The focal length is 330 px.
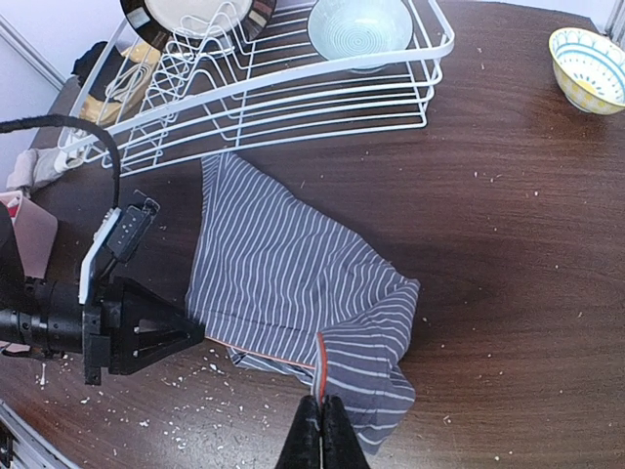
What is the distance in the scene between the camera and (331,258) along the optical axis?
27.2 cm

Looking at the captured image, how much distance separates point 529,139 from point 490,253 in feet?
0.439

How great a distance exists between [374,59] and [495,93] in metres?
0.187

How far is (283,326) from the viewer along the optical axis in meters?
0.261

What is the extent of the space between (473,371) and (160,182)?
38.4 centimetres

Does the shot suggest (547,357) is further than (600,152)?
No

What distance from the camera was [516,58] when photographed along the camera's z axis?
32.0 cm

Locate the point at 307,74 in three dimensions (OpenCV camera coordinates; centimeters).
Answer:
(-0.7, -11.5, 22.4)

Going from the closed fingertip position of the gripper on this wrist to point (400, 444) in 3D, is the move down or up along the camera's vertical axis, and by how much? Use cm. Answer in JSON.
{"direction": "down", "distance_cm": 11.0}

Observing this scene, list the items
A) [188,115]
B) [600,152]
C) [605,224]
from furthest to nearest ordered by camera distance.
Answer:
[188,115] → [600,152] → [605,224]

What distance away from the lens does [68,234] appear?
39.0 cm

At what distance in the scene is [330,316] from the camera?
0.257 metres

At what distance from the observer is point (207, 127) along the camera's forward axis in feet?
1.254

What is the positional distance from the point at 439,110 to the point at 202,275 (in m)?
0.286

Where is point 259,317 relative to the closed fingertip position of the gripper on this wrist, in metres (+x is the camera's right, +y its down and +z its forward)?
(-0.049, 0.015, 0.173)

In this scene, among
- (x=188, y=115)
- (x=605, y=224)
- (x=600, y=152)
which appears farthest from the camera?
(x=188, y=115)

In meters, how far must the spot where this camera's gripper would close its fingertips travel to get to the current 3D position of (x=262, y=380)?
0.189

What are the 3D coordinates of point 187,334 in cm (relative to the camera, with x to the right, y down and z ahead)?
(-11.2, 8.8, 26.2)

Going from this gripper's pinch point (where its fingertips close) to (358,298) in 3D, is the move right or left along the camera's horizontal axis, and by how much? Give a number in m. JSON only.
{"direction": "right", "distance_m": 0.031}

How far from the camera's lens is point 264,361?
0.845 feet

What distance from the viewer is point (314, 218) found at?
0.288 metres

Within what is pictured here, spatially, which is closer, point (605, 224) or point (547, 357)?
point (547, 357)

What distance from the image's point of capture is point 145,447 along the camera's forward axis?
0.257 metres

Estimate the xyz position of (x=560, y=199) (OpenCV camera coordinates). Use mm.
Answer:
(227, -30, 252)

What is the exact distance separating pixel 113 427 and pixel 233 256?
24.3 cm

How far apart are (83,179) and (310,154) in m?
0.368

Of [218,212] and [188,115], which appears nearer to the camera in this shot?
[218,212]
